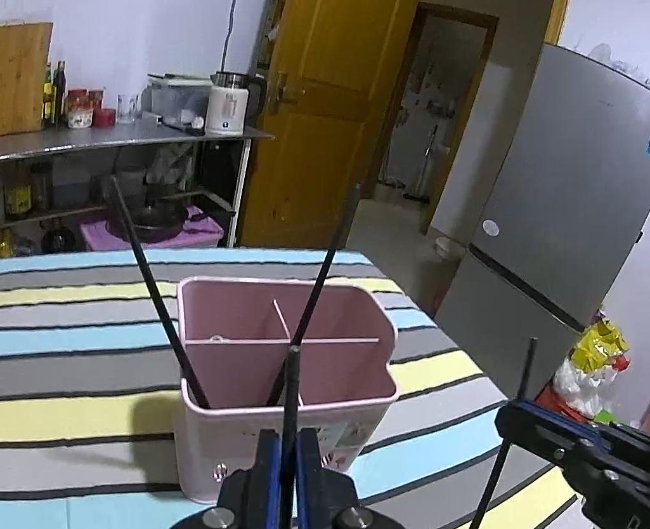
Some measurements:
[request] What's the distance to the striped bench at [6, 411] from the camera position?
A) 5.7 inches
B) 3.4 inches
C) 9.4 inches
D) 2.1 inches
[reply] C
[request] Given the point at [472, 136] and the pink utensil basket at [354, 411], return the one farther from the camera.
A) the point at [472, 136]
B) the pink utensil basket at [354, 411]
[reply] A
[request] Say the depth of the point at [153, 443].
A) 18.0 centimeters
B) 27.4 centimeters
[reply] B
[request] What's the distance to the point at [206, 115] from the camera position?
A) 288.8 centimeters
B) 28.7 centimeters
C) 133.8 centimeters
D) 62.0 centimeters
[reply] C
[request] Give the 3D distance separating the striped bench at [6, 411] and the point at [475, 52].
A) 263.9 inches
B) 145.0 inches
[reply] B
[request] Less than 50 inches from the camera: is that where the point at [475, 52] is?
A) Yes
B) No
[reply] B
